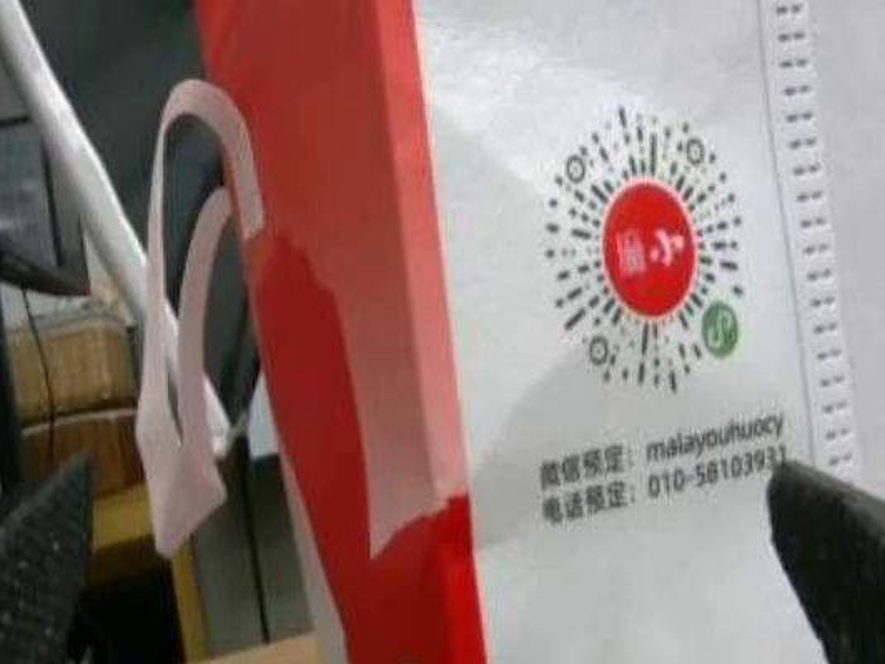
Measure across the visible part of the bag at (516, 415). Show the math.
Physical size: about 21.0 cm
Endpoints: (146, 458), (847, 378)
Apparent size = sqrt((847 - 146)^2 + (458 - 378)^2) = 706 px
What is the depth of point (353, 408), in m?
0.22
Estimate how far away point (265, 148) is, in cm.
24.4
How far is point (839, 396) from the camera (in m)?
0.20
